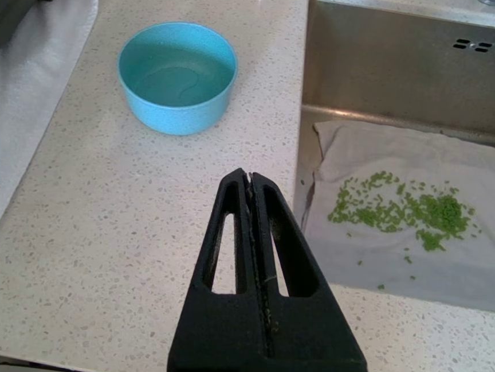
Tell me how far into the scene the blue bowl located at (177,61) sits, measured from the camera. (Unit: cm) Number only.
39.8
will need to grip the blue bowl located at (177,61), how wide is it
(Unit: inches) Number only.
4.4
